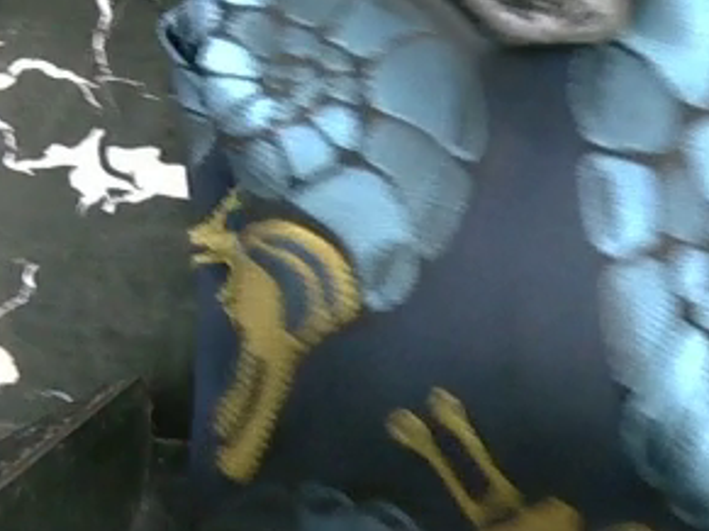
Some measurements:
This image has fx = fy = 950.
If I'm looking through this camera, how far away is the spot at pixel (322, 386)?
0.092 metres.
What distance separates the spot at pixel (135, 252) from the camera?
0.160 metres.
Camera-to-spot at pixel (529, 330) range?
0.087 metres.
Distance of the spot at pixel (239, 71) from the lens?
0.087 metres.
